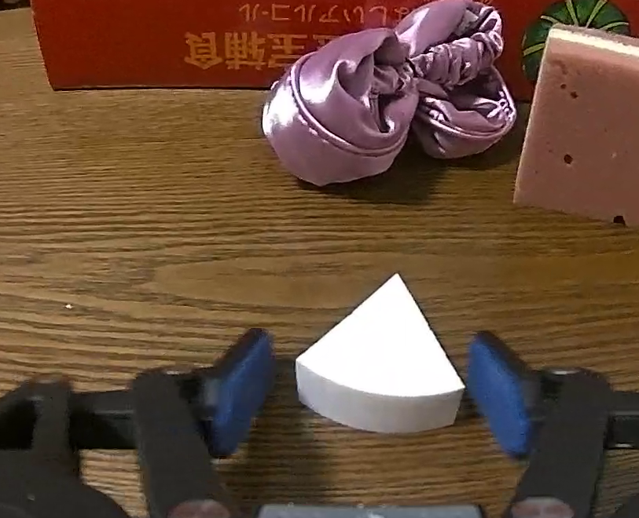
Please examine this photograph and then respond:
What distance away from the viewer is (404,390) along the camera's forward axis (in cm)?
14.4

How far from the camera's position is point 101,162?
25.1 cm

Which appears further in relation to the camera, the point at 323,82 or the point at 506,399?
the point at 323,82

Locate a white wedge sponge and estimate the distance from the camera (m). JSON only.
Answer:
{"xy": [380, 373], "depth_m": 0.148}

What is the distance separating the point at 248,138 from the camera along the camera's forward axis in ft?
0.87

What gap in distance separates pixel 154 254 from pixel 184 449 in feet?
0.46

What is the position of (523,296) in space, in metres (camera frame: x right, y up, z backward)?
(0.070, -0.014, -0.194)

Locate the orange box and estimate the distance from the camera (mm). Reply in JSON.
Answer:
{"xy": [297, 20], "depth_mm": 267}

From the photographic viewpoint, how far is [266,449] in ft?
0.51

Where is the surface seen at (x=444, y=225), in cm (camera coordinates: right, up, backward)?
(4.8, 1.3, -22.1)

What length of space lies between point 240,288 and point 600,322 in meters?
0.12

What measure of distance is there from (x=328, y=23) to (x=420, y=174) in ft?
0.29

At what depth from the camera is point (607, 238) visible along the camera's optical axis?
0.21 m

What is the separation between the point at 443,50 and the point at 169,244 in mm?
136

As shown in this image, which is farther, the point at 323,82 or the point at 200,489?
the point at 323,82

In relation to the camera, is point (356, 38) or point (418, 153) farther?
point (418, 153)

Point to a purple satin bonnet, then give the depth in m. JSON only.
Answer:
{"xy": [389, 94], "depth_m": 0.219}

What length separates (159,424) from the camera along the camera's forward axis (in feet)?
0.28

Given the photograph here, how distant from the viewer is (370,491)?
145 mm

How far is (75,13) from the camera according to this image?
0.27 meters
